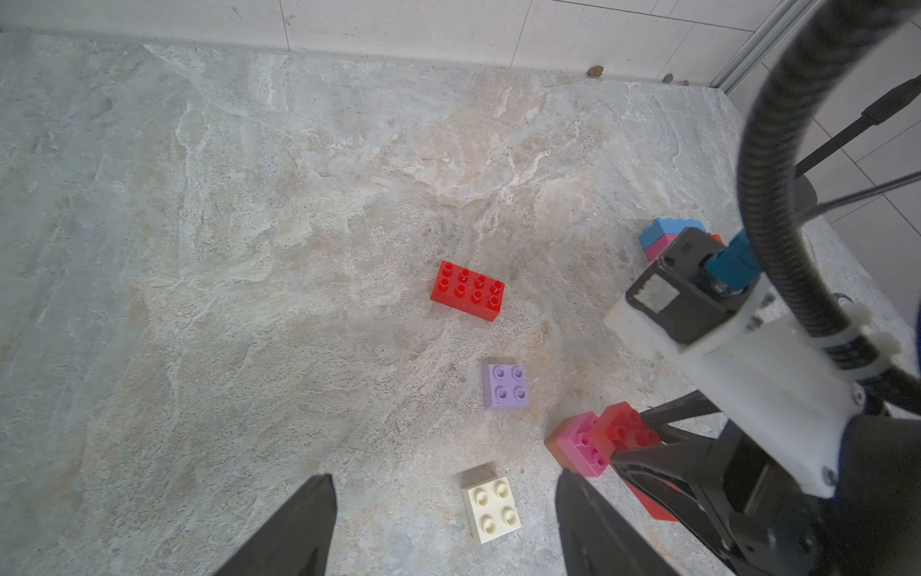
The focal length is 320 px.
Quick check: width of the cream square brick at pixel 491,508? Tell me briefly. Around 0.033 m across.
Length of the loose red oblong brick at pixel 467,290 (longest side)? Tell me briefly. About 0.061 m, I think.
